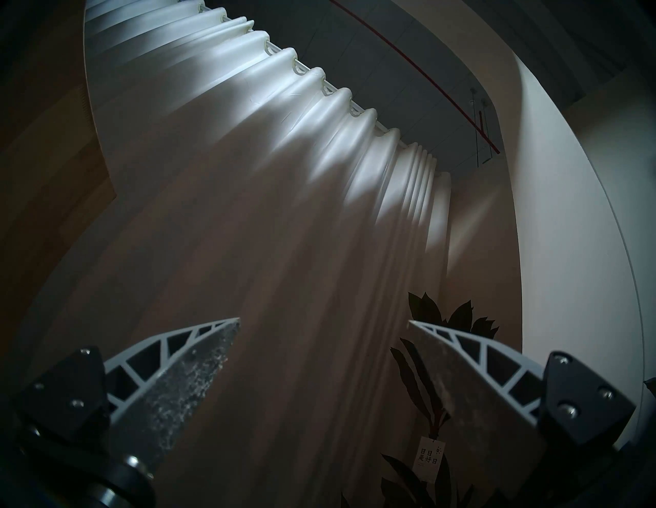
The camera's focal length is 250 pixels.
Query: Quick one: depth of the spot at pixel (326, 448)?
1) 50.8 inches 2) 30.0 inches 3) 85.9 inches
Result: 2)
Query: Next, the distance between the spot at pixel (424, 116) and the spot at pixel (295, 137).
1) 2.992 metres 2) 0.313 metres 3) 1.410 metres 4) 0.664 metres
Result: 1)
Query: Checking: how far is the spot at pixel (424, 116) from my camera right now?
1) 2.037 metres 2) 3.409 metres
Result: 2)
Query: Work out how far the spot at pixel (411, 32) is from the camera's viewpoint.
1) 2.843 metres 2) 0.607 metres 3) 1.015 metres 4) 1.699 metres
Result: 1)
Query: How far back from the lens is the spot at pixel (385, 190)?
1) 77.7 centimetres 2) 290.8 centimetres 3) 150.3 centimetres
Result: 3)
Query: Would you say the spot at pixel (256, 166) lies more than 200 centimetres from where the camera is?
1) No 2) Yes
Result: 1)
